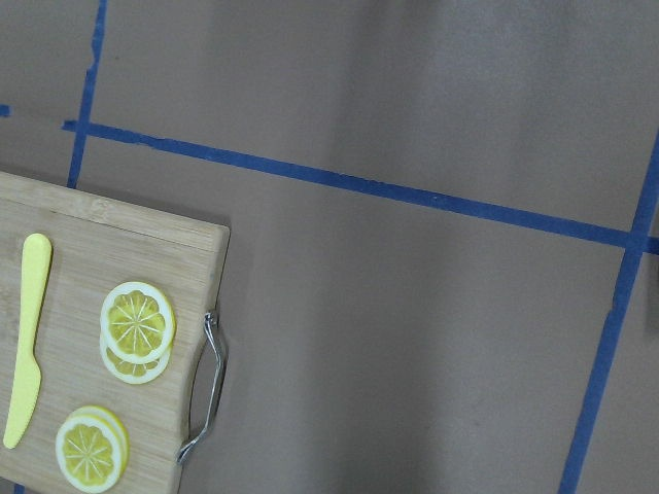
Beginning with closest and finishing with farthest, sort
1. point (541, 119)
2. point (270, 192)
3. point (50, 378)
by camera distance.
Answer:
point (541, 119) → point (270, 192) → point (50, 378)

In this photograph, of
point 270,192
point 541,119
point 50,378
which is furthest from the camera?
point 50,378

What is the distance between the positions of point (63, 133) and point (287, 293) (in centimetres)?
22.2

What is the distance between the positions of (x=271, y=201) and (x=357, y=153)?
0.070m

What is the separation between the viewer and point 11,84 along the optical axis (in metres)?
0.385

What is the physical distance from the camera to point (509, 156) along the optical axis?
30.3 cm

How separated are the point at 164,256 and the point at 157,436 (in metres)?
0.133

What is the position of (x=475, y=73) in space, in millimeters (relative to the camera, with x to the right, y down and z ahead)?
(92, -110, 305)

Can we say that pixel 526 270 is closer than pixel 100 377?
Yes

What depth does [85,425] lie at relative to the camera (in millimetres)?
352

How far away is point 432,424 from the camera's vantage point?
321 millimetres

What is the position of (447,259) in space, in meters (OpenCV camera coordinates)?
(0.077, 0.010, 0.314)

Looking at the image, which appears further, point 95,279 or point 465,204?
point 95,279

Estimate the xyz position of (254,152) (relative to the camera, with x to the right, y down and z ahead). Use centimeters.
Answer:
(-5.4, -6.6, 34.1)

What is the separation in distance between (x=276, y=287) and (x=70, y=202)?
16.9cm

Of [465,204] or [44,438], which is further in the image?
[44,438]

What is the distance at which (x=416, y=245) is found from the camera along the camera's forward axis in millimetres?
318

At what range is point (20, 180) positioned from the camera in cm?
36.8

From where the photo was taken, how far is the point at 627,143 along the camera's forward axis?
0.287 meters

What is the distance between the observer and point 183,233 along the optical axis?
33.7 centimetres

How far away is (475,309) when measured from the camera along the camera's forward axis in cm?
31.2

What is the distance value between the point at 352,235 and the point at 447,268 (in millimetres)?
67

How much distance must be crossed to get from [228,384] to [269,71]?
0.229 meters
